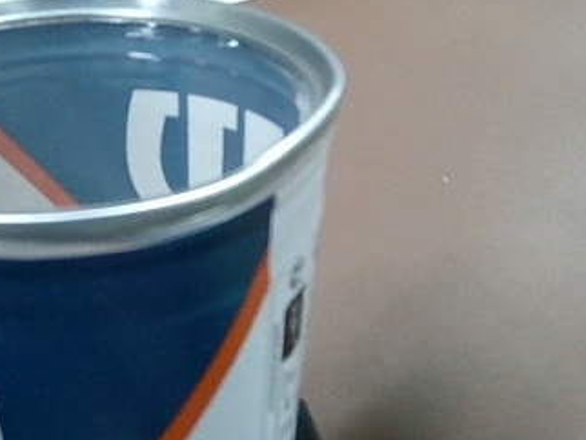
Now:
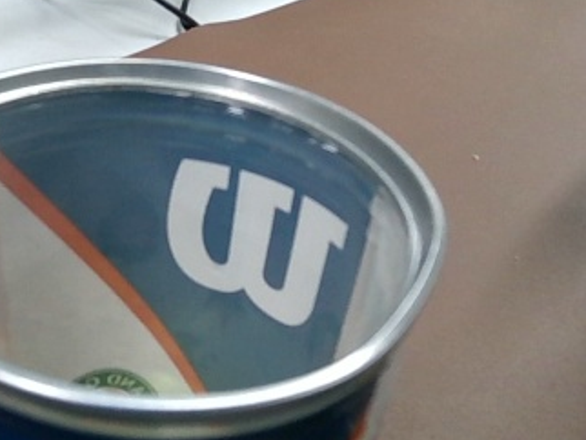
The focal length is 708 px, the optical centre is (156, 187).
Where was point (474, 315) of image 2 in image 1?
[412, 344]
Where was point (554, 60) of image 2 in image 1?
[541, 70]
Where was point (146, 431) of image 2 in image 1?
moved
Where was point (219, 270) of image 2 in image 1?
hidden
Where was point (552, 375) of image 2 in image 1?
[466, 406]
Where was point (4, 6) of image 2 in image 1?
out of view
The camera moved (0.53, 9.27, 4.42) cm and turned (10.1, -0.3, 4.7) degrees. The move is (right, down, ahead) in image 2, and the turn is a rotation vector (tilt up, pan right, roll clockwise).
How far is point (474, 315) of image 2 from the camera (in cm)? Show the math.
Same point in image 1: (412, 344)
Lens distortion: small
Corrected for the turn = (412, 344) rotated by (-10.1, 0.3, -4.7) degrees = (448, 458)
Parallax in y = 458 - 315 = 143 px
Pixels from centre = 458 - 187 = 271 px
Depth = (focal length · move down - pixels from centre · move ahead) / parallax = (708 · 9.27 - 271 · 4.42) / 143 = (6563.16 - 1197.82) / 143 = 5365.34 / 143 = 37.5 cm
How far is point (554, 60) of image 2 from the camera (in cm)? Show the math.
Same point in image 1: (541, 70)
Lens distortion: small
Corrected for the turn = (541, 70) rotated by (-10.1, 0.3, -4.7) degrees = (534, 165)
Parallax in y = 165 - 60 = 105 px
Pixels from centre = 165 - 187 = -22 px
Depth = (focal length · move down - pixels from centre · move ahead) / parallax = (708 · 9.27 - (-22) · 4.42) / 105 = (6563.16 - (-97.24)) / 105 = 6660.4 / 105 = 63.4 cm
